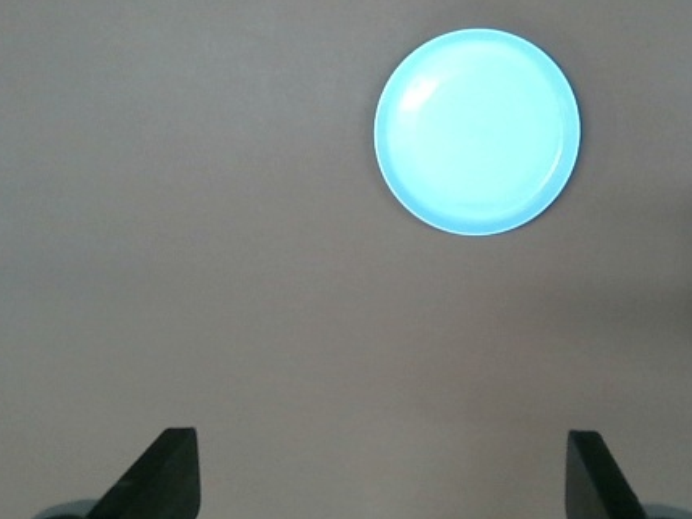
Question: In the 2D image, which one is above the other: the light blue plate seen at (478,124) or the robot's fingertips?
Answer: In the 2D image, the light blue plate seen at (478,124) is above the robot's fingertips.

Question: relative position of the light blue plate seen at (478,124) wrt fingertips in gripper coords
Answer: 62 mm right, 122 mm up and 423 mm forward in the hand's frame.

